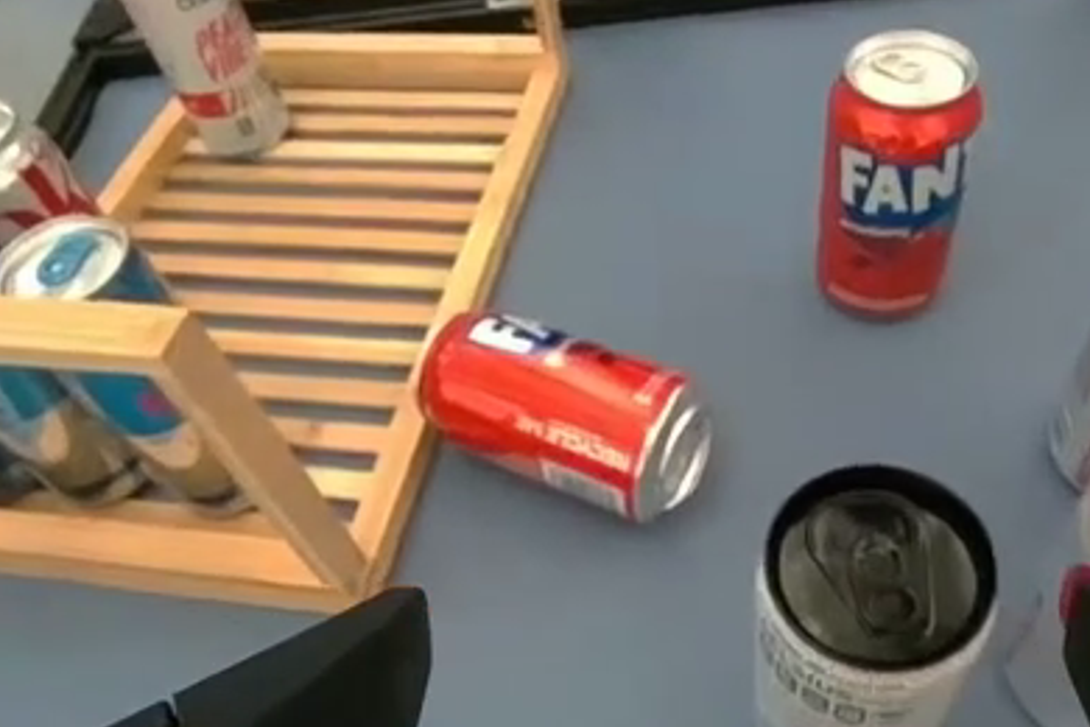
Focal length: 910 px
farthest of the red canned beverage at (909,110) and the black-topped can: red canned beverage
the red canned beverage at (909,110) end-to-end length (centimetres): 13.0
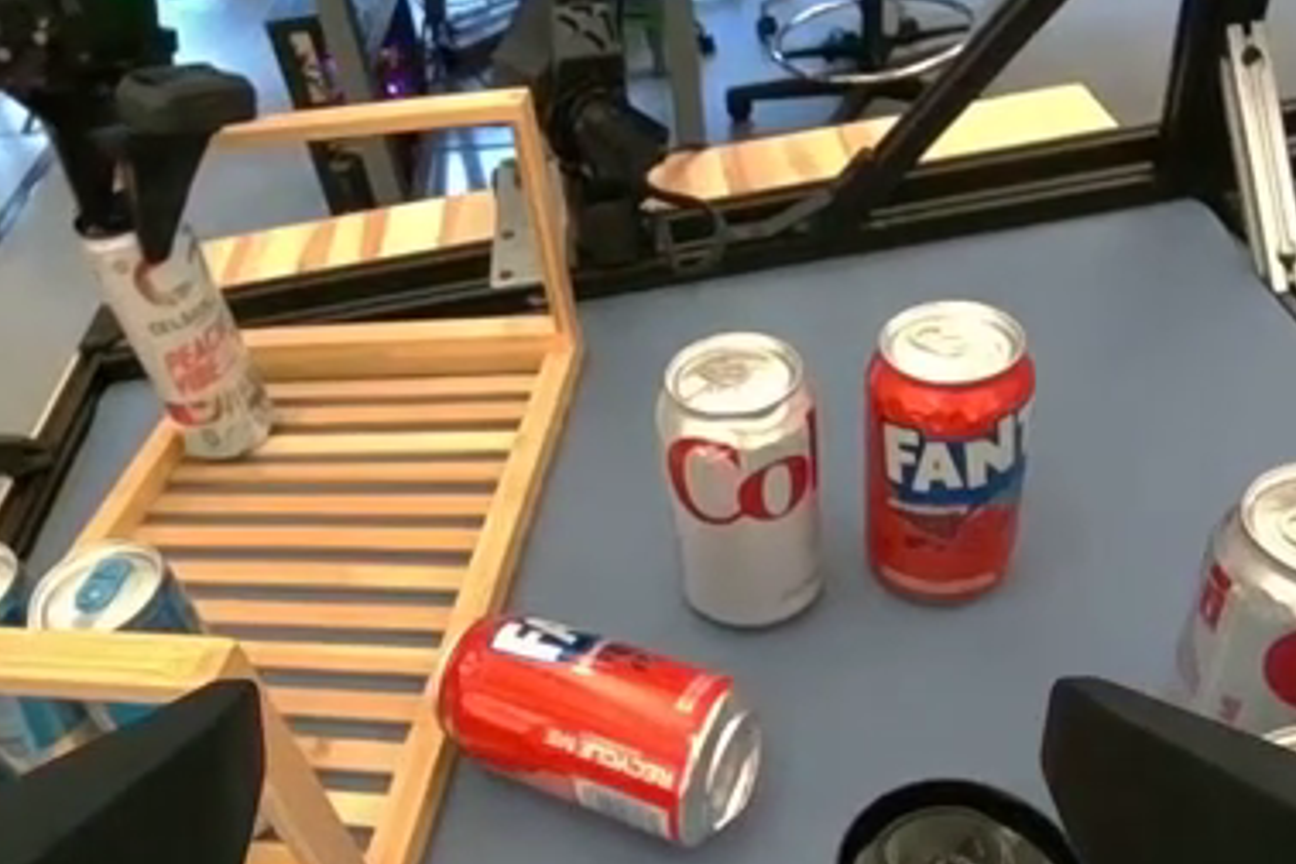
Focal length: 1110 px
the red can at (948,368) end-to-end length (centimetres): 12.6
